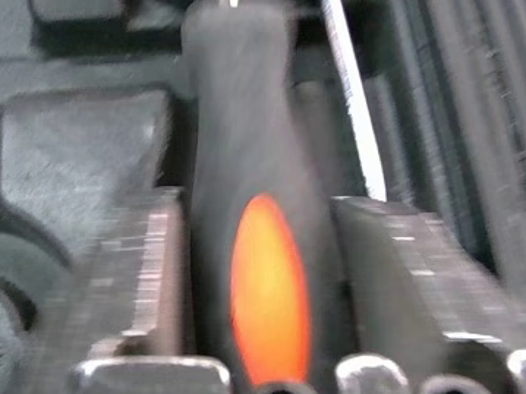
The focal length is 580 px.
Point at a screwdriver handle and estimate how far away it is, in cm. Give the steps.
Position in the image: (265, 255)
Edges: (191, 199), (320, 189)
Apparent span = sqrt((320 - 191)^2 + (199 - 189)^2) = 129 px
Actual span: about 2.0 cm
Distance = focal length * actual span / apparent span = 580 * 2.0 / 129 = 9.0 cm
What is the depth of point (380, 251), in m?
0.07
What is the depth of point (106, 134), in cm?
11.3
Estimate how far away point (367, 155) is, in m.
0.12
